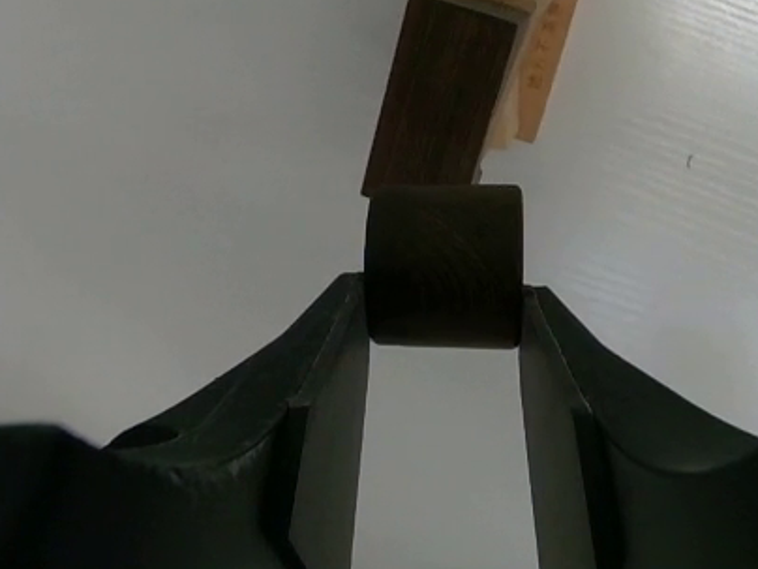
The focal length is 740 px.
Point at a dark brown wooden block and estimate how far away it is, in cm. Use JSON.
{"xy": [460, 42], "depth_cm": 19.4}
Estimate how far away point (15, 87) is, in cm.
34.9
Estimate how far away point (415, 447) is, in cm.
36.5
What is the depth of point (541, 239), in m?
0.316
